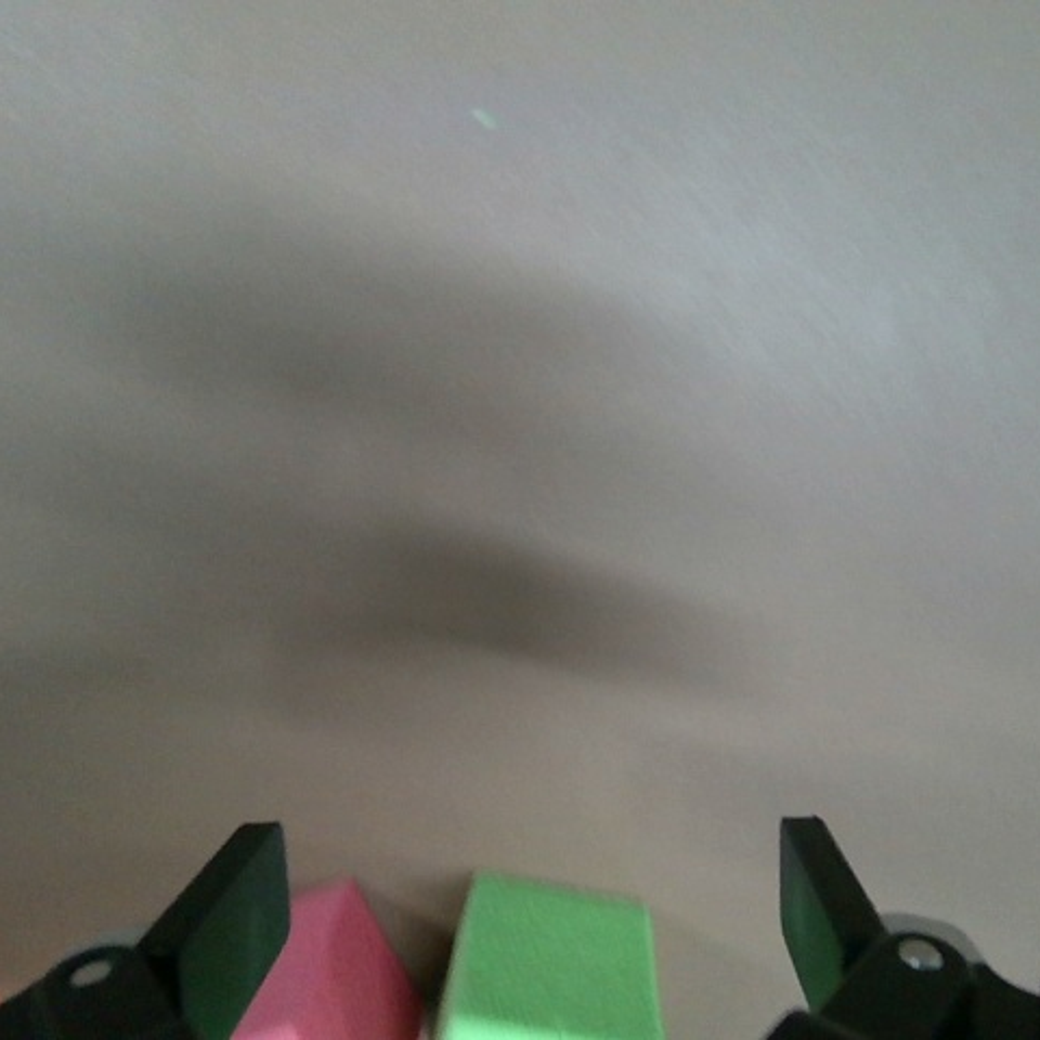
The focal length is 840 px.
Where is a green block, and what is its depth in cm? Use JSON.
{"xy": [553, 963], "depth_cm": 24.4}
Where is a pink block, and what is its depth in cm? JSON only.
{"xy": [336, 984], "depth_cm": 24.7}
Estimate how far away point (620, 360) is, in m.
0.229
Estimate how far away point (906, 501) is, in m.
0.240
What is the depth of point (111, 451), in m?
0.234
